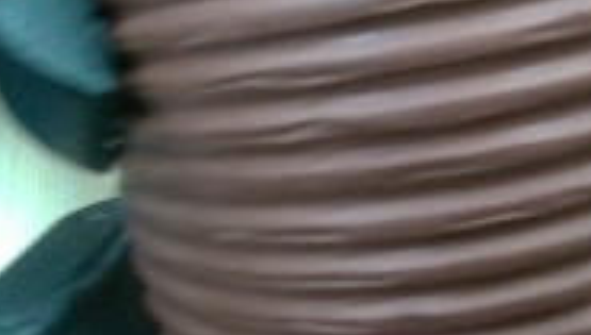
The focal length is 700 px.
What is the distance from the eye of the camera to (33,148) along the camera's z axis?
1.026ft

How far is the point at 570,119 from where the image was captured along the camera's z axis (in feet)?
0.158

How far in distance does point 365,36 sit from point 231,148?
0.047ft

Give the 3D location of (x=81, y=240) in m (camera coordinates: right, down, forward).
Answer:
(-0.024, 0.009, 0.082)

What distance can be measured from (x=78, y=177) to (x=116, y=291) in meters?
0.227

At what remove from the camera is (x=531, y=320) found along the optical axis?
5.4 cm

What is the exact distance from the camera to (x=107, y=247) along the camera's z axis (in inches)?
3.19

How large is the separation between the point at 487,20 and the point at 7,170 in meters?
0.292

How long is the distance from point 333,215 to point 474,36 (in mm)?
17

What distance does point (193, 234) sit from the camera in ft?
0.202

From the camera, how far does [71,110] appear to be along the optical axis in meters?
0.062

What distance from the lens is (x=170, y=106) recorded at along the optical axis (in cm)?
5.8

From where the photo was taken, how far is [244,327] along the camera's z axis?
0.061 meters

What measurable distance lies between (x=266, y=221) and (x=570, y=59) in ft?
0.085

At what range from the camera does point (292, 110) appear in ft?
0.168

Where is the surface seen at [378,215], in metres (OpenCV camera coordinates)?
(0.006, 0.004, 0.052)

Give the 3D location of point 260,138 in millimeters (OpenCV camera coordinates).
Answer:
(-2, -2, 53)
